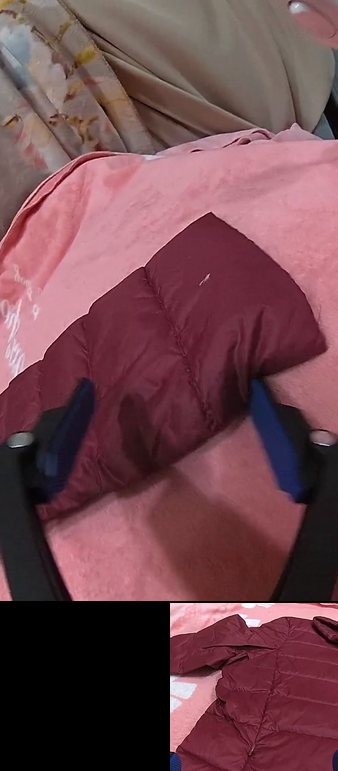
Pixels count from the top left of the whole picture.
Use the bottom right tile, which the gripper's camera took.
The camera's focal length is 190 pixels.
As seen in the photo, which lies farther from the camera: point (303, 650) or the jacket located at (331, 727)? Point (303, 650) is the farther one.
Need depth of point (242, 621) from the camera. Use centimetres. 38.0 centimetres or so.
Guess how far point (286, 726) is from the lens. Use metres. Looks like 0.197 metres.
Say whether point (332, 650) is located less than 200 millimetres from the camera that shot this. nope
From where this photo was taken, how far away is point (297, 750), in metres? I'd say 0.172 metres.
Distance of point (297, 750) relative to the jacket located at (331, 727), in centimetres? Estimated: 5.2 centimetres.
